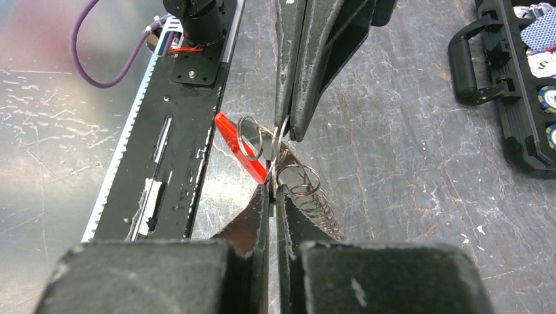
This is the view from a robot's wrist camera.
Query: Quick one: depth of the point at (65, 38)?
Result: 48.2 cm.
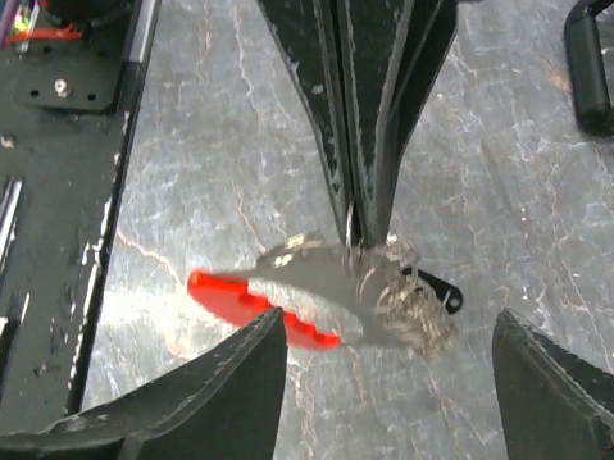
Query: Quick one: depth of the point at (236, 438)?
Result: 10.3 cm.
